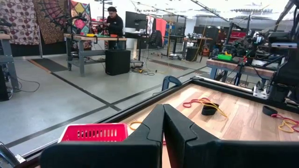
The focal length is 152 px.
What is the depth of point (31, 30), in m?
3.792
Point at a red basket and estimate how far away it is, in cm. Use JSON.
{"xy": [94, 132], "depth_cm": 29.1}
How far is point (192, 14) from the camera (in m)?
4.955
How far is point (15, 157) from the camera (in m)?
0.238
